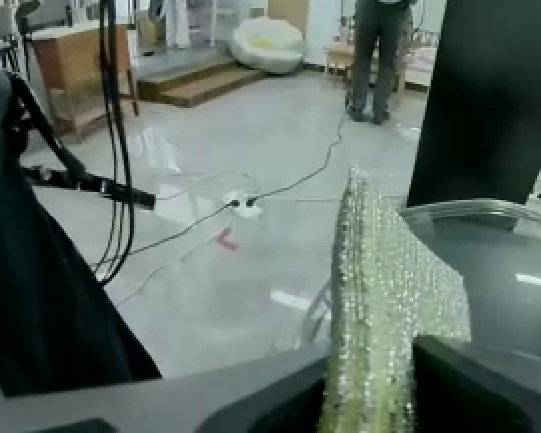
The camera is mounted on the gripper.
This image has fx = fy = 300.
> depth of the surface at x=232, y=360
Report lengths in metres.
Approx. 0.942 metres
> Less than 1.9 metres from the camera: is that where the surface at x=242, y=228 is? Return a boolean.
True
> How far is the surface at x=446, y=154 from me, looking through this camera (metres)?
Approx. 0.677 metres
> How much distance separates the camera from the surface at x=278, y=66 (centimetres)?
Approx. 344.2 centimetres
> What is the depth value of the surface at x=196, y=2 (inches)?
Approx. 143.9 inches
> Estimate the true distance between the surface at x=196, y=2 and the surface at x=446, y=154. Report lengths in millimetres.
Approx. 4257 millimetres
